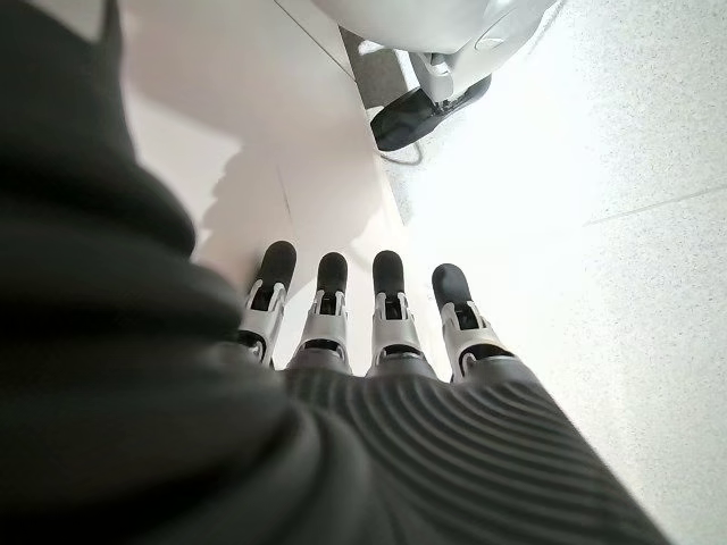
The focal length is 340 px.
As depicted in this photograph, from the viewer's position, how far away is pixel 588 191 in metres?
0.488

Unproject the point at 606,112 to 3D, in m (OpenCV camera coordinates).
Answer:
(0.373, -0.223, 0.460)

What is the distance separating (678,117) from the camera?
0.432 m

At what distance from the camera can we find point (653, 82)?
0.433 metres

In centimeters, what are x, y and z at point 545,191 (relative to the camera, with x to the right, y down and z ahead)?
(31.6, -12.6, 50.4)

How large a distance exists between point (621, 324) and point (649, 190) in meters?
0.201

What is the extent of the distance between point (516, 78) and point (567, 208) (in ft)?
0.665

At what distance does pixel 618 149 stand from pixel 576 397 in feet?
1.300

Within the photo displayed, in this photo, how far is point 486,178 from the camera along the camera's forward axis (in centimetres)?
52.4

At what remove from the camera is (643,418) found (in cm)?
54.0

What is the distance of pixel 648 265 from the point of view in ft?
1.594

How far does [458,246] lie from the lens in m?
0.560

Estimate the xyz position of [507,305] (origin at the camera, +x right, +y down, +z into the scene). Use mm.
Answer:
(287, 51, 562)

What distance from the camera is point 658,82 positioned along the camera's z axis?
1.416 feet

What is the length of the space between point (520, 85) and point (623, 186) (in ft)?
0.667

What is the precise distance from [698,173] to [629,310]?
0.677 feet

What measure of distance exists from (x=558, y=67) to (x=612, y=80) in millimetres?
71

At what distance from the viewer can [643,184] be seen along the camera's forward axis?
1.523ft
